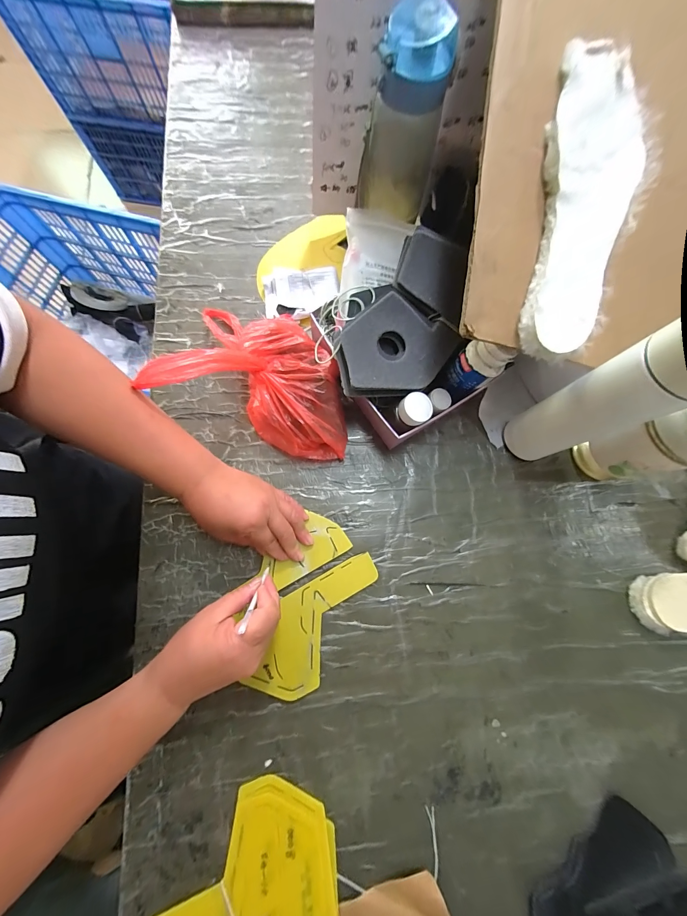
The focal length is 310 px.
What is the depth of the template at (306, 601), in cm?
36.7
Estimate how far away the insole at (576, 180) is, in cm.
28.1
